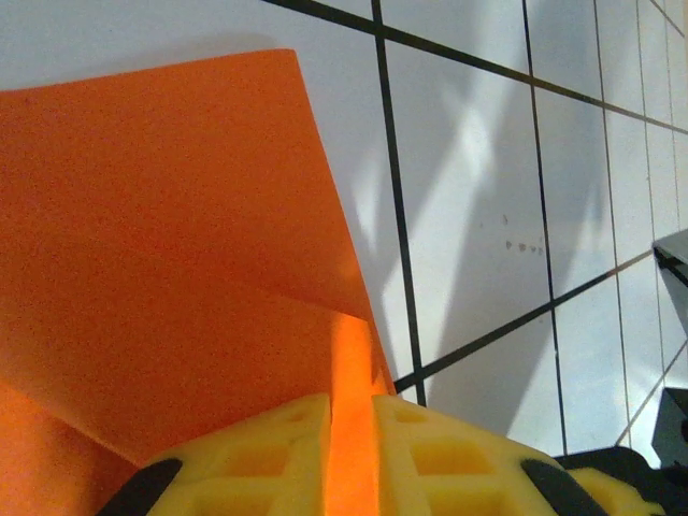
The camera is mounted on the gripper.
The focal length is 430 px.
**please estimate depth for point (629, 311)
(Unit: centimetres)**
27 cm

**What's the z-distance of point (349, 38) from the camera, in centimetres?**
11 cm

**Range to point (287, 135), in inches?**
4 in

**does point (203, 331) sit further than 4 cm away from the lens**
yes

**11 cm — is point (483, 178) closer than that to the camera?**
no

